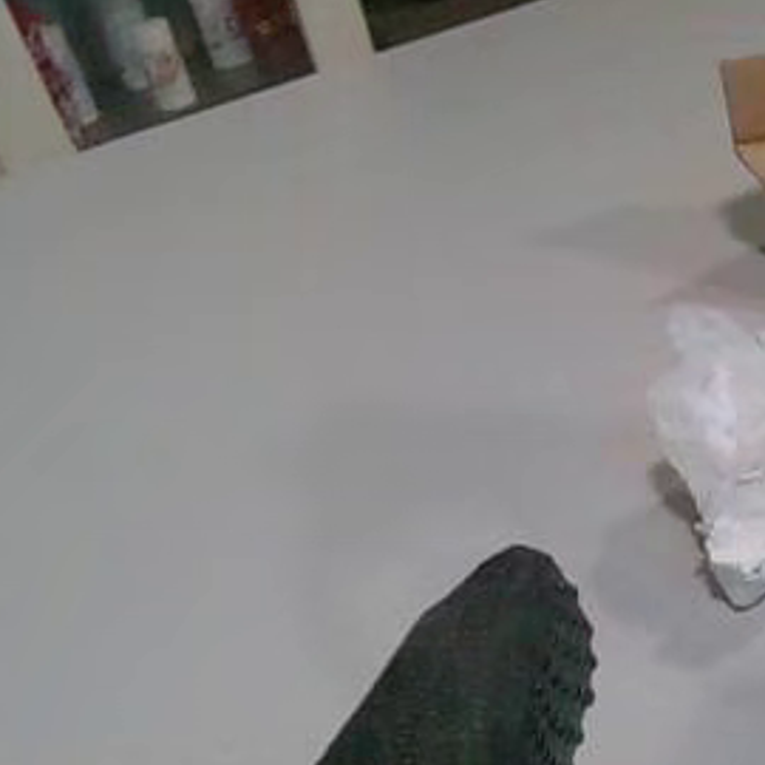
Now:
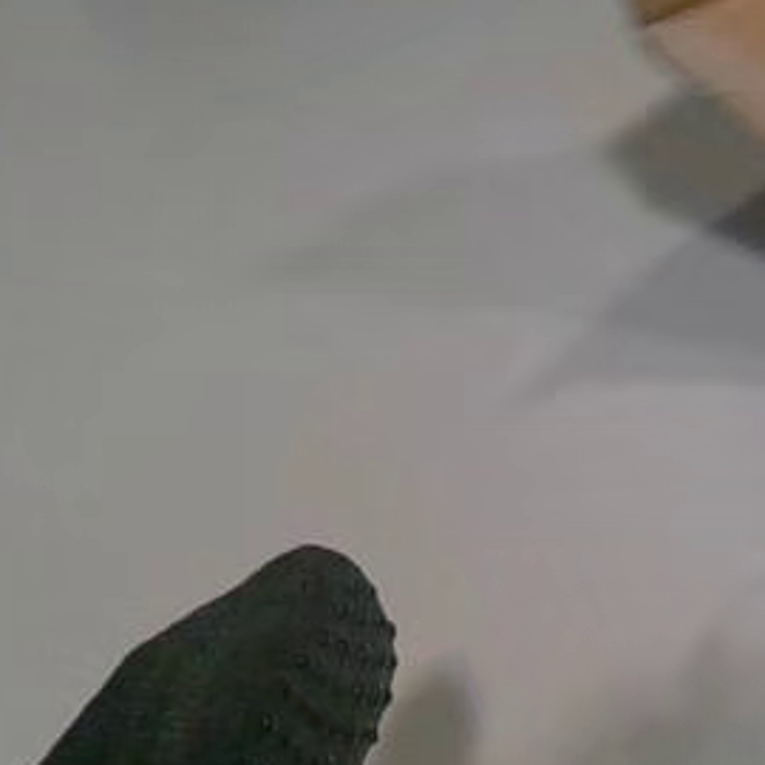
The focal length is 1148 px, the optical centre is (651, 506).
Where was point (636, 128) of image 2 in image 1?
[736, 200]
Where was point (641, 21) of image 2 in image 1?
[736, 143]
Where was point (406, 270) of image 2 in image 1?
[603, 248]
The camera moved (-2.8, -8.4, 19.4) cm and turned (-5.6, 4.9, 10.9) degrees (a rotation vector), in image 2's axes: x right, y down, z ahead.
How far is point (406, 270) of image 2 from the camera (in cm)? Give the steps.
In image 1: (603, 248)
Lens distortion: small
With the camera's turn undone = (603, 248) rotated by (5.6, -4.9, -10.9) degrees = (441, 149)
Parallax in y = 149 - 270 = -121 px
Pixels from centre = 149 - 506 = -357 px
Depth = (focal length * move down - pixels from centre * move ahead) / parallax = (1148 * (-8.4) - (-357) * 19.4) / (-121) = (-9643.2 - (-6925.8)) / (-121) = -2717.4 / (-121) = 22.5 cm
